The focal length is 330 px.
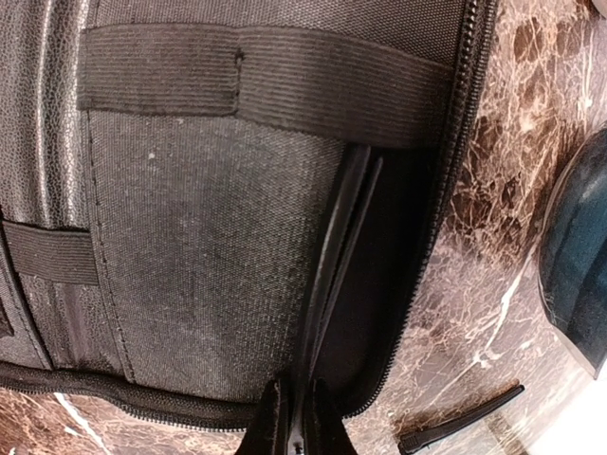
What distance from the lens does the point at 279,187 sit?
0.07 metres

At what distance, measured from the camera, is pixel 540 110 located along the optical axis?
0.09 m

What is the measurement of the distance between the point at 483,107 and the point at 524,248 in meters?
0.07

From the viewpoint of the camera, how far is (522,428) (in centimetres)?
28.6

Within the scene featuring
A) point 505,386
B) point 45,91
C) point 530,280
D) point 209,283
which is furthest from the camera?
point 505,386

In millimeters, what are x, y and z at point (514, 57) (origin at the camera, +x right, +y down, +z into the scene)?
(72, -56, 80)

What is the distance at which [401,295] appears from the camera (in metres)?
0.08

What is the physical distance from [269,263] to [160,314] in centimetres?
3.5

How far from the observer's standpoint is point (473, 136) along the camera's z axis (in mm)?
90

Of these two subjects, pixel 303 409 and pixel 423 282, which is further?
pixel 423 282

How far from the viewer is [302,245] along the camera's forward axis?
74mm

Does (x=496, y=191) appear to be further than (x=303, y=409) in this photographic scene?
Yes

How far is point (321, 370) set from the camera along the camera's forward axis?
90 millimetres

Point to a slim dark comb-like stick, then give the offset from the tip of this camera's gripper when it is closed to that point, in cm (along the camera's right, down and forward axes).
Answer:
[337,246], offset (0.9, -4.8, -2.4)

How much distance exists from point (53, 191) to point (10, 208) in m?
0.02

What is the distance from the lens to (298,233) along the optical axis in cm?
7.3

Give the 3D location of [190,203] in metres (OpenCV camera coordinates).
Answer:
(-0.024, -0.006, 0.072)

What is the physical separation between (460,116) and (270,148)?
42mm
